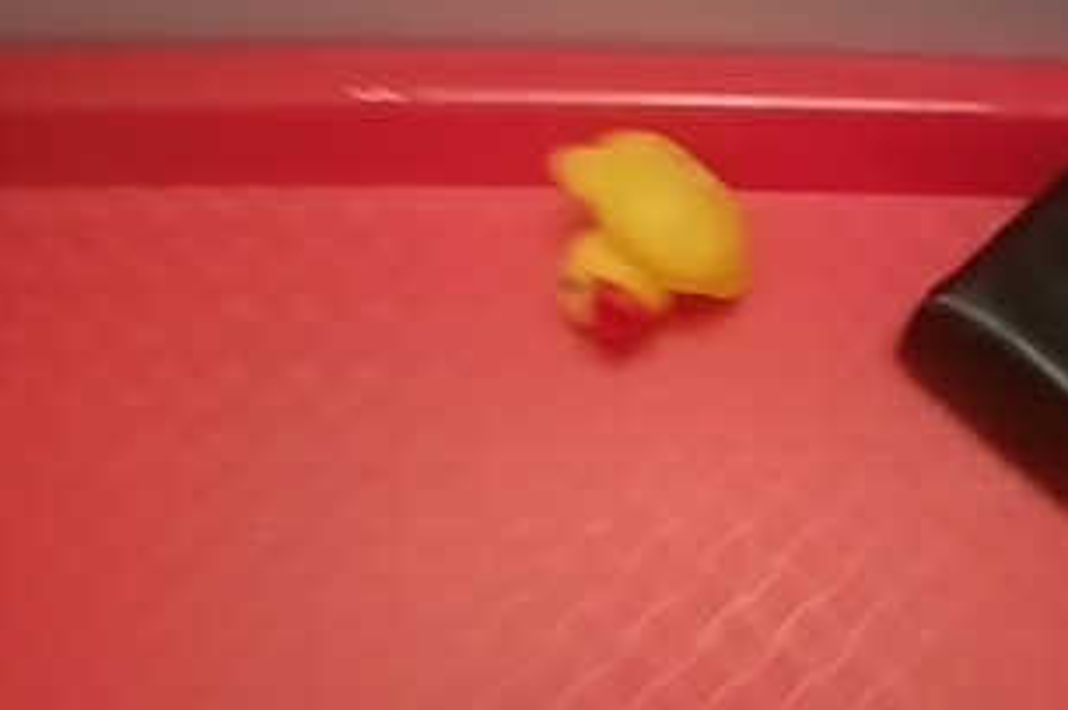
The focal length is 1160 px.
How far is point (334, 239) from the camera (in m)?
0.200
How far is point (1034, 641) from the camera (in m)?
0.187
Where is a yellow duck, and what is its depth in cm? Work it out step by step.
Pixel: (663, 239)
Opposite edges: (643, 132), (657, 317)
Apparent size = √((657 − 643)² + (317 − 132)²) = 186 px
Actual size ≈ 3.0 cm
Distance from the camera = focal length × actual size / apparent size = 1160 × 3.0 / 186 = 18.7 cm
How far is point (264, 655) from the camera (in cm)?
18.2
